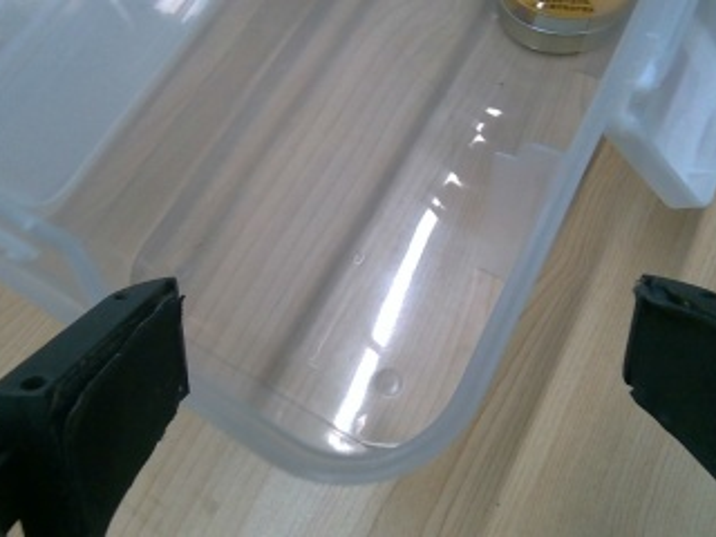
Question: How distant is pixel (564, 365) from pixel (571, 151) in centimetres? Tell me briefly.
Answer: About 10.4 cm apart.

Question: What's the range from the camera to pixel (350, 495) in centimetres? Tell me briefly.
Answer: 19.6 cm from the camera.

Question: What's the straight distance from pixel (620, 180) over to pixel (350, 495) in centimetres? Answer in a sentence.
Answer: It comes to 18.5 cm.

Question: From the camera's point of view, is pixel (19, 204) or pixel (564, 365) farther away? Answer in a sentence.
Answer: Pixel (19, 204), it's more distant.

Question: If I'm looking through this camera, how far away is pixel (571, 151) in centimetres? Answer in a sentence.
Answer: It's 23.4 cm away.

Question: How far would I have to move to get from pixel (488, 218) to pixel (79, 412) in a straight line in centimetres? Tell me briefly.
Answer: About 19.8 cm, straight-line.

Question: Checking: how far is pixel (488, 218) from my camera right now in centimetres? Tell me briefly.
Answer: Depth: 22.9 cm.

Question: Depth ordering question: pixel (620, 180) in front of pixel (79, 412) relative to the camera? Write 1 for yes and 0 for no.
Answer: 0

